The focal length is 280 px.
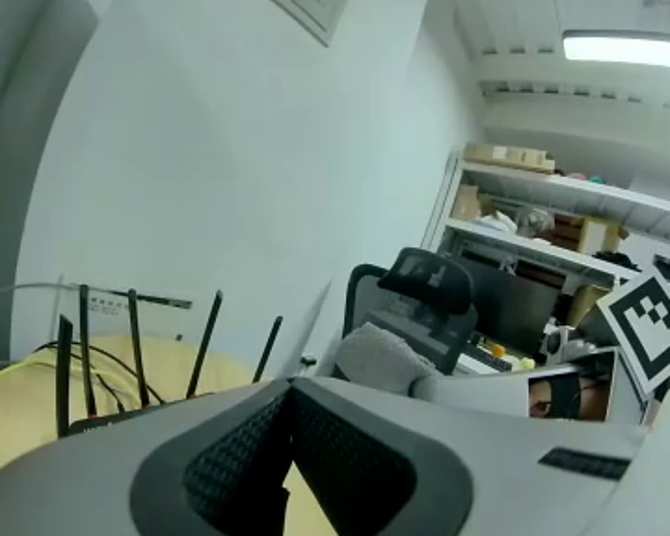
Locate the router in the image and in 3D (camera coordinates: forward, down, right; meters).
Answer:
(97,419), at (0.267, 0.207, -0.293)

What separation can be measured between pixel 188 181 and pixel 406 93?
130.9cm

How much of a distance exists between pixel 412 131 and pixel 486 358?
4.320ft

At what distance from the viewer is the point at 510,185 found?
1962mm

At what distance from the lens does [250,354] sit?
2.889 feet

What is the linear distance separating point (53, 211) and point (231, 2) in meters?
0.610

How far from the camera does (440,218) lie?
6.720 feet

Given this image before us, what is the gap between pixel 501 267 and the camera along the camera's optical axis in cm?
236.9

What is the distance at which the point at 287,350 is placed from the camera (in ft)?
3.318

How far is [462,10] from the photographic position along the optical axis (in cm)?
157.4

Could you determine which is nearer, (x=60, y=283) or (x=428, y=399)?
(x=428, y=399)

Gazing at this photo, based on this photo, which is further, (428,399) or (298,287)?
(298,287)

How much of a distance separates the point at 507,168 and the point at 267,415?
7.300 feet

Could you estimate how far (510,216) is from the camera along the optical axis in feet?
7.582

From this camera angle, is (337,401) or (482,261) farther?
(482,261)

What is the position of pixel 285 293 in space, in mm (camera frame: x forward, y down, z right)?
(902, 83, -159)

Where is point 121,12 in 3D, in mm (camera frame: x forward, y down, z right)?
(310, -490, -399)

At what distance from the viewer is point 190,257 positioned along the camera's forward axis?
0.623 meters
